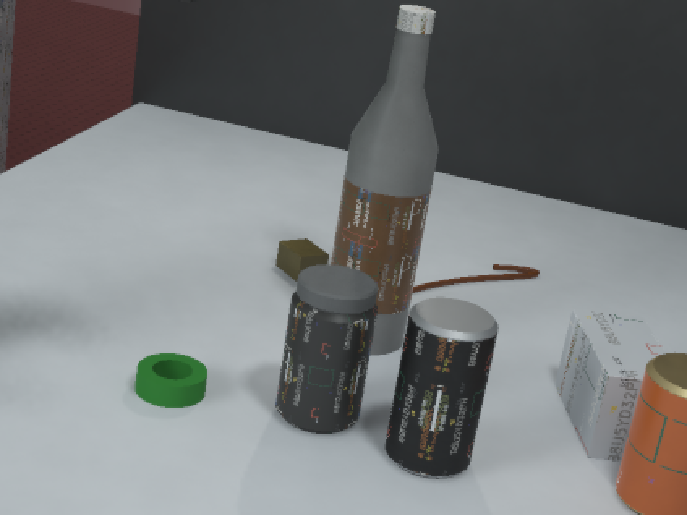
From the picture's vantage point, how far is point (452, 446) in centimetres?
94.2

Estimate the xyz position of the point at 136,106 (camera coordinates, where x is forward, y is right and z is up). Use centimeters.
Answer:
(170.8, -27.6, 20.2)

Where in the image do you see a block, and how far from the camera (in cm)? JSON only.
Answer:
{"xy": [298, 256], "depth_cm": 124.2}

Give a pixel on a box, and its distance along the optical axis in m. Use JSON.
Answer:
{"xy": [603, 378], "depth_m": 0.999}

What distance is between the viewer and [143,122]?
64.84 inches

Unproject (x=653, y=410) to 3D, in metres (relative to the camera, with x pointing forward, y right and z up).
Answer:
(0.922, 0.223, -0.110)

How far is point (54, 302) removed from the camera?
1132 millimetres

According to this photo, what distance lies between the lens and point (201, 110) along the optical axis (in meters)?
1.704

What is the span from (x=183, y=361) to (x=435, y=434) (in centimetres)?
21.9

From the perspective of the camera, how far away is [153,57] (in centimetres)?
169.8

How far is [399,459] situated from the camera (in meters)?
0.955

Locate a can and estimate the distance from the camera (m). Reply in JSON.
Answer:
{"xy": [441, 387], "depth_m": 0.922}

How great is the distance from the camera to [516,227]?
58.65 inches

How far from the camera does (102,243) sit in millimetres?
1267
